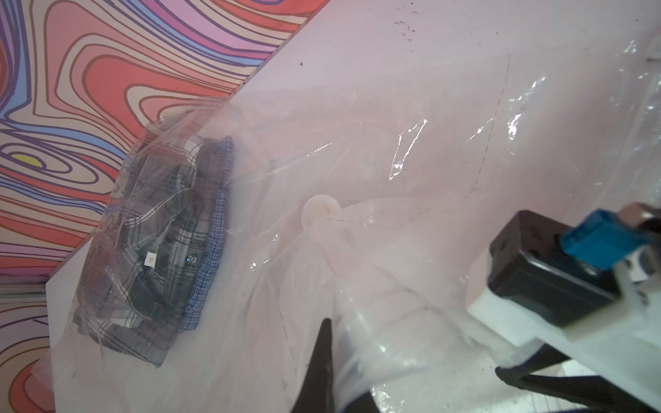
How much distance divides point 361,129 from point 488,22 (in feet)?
0.746

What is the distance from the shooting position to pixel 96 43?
328 millimetres

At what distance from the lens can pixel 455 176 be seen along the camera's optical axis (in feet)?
0.911

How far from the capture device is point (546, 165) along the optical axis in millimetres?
254

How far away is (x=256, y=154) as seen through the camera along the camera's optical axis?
14.91 inches

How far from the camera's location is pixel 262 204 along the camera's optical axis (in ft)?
1.130

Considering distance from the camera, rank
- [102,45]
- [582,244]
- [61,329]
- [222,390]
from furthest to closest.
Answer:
1. [61,329]
2. [102,45]
3. [222,390]
4. [582,244]

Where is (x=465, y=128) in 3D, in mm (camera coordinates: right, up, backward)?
(171, 87, -291)

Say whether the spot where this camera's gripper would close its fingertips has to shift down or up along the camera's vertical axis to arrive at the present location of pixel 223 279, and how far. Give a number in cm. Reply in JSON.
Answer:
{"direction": "down", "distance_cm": 5.2}

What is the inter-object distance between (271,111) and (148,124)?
0.241 metres

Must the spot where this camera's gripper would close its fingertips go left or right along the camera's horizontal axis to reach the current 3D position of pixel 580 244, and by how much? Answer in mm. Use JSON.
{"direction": "right", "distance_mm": 100}

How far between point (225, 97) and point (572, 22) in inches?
21.03

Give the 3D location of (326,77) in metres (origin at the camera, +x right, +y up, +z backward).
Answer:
(-0.005, 0.195, -0.383)

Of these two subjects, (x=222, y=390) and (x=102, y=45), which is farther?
(x=102, y=45)

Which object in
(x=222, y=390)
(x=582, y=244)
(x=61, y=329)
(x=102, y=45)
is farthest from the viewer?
(x=61, y=329)

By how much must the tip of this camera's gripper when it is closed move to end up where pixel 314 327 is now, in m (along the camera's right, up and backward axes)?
(-0.019, -0.090, -0.180)

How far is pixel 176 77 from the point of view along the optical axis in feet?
1.341

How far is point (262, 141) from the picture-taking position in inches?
15.06

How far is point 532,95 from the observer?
10.99 inches

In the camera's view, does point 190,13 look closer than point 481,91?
No

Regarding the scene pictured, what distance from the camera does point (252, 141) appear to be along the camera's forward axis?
15.33 inches

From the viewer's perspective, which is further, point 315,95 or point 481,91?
point 315,95

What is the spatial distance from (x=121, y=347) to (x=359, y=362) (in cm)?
33.8

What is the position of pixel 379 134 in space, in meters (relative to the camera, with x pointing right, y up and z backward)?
(0.069, 0.089, -0.322)

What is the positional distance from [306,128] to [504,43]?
0.956ft

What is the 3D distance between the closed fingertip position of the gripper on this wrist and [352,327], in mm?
184

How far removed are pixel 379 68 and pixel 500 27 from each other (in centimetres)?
16.7
